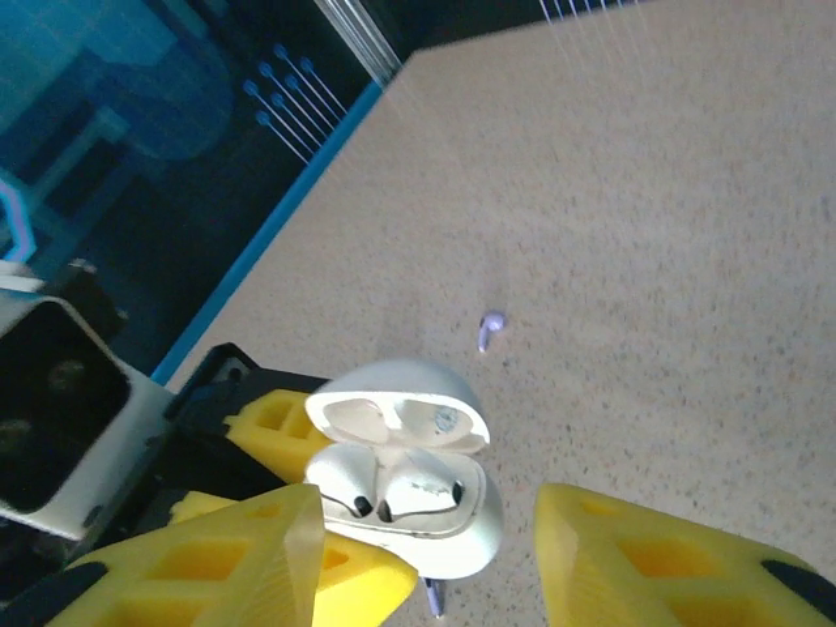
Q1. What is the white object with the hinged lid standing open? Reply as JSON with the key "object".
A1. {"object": "earbud charging case"}

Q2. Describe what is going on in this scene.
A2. An open white case with two white earbuds in it is held in yellow gripper fingers over a speckled, light-coloured surface. A small lavender earbud lies on the surface beyond it, and part of another lavender item shows beneath the case. In the background there is a dark panel with blue circuit-like graphics.

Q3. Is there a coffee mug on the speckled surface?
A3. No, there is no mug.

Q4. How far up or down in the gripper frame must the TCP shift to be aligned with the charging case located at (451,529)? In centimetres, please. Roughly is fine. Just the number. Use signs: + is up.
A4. -1

